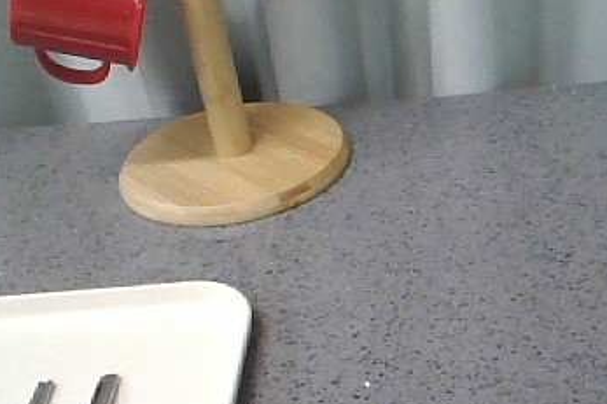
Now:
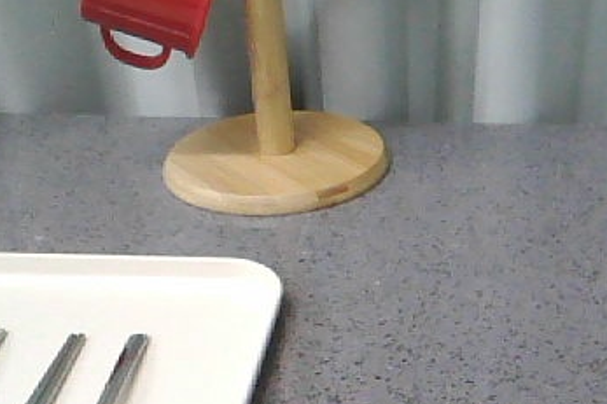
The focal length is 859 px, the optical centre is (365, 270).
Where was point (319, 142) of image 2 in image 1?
[276, 138]
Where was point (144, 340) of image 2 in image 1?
[115, 381]
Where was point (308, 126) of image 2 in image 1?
[264, 120]
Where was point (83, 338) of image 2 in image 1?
[52, 385]
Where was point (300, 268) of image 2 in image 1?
[267, 281]
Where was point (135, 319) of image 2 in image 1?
[104, 358]
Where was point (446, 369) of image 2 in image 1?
[425, 380]
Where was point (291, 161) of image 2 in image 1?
[249, 162]
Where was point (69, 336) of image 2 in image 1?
[37, 385]
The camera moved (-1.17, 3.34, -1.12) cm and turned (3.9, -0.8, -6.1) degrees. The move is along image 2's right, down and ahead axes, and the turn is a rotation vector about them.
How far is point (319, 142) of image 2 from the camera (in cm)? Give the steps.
Match in image 1: (276, 138)
Lens distortion: small
Without the rotation = (276, 138) rotated by (-3.9, 0.8, 6.1) degrees = (300, 189)
Disparity in y = 189 - 142 = 47 px
Pixels from centre = 189 - 270 = -81 px
Depth = (focal length × move down - pixels from centre × move ahead) / disparity = (859 × 3.34 - (-81) × (-1.12)) / 47 = (2869.06 - 90.72) / 47 = 2778.34 / 47 = 59.1 cm
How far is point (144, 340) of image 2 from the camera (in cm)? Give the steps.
Match in image 1: (115, 381)
Lens distortion: small
Without the rotation = (115, 381) rotated by (-3.9, 0.8, 6.1) degrees = (112, 413)
Disparity in y = 413 - 340 = 73 px
Pixels from centre = 413 - 270 = 143 px
Depth = (focal length × move down - pixels from centre × move ahead) / disparity = (859 × 3.34 - 143 × (-1.12)) / 73 = (2869.06 - (-160.16)) / 73 = 3029.22 / 73 = 41.5 cm
